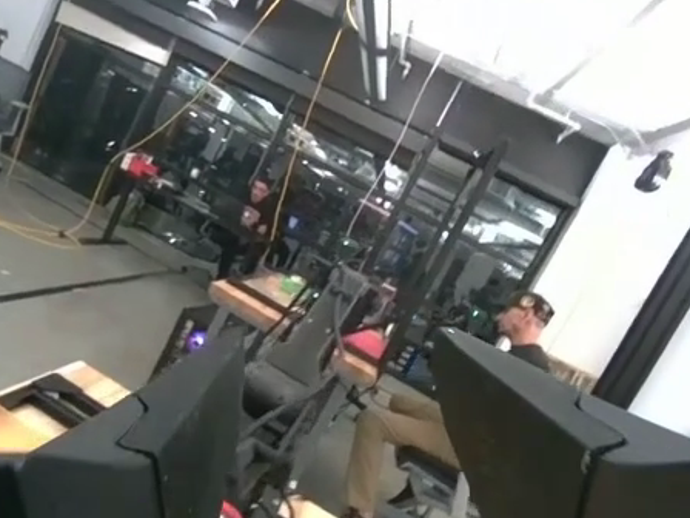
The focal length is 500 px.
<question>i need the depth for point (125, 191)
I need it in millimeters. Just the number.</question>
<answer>5080</answer>
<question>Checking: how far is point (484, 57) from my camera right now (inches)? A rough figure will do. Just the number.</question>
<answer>177</answer>
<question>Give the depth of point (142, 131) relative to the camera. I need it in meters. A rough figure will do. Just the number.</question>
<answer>5.07</answer>
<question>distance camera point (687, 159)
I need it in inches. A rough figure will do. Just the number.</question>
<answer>174</answer>
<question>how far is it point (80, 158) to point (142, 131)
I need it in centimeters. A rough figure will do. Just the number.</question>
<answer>77</answer>
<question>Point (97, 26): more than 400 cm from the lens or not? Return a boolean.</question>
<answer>true</answer>
